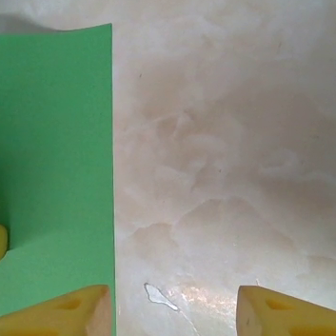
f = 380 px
(1) Which way should you move, and how far in each direction, so you point directly at the paper seen at x=39, y=149 in centimetres? Answer in a sentence.
Solution: It needs 6.3 centimetres left and 0.1 centimetres up.
(2) Going 16 centimetres along the direction the fingers point: short of the paper seen at x=39, y=149 still?
Solution: no
